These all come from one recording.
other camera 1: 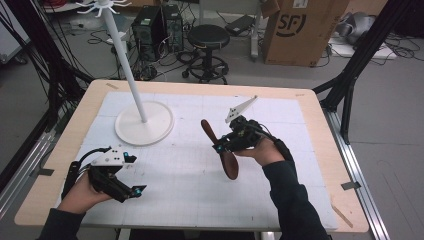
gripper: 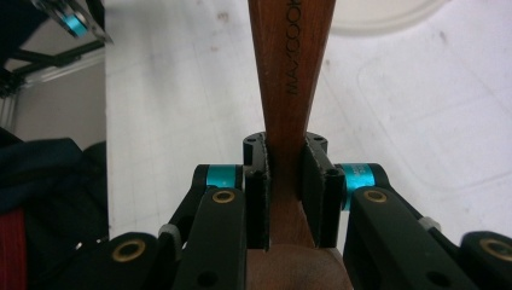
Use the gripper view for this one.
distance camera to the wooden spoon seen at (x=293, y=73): 7.5cm
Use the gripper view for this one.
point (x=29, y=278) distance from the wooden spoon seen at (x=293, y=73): 40.6cm
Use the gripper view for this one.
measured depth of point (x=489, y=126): 22.2cm
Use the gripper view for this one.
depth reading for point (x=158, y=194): 25.3cm
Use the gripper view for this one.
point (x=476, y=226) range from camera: 19.4cm
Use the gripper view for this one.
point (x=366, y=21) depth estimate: 28.3cm
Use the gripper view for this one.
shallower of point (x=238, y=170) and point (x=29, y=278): point (x=238, y=170)
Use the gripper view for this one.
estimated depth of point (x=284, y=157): 9.2cm
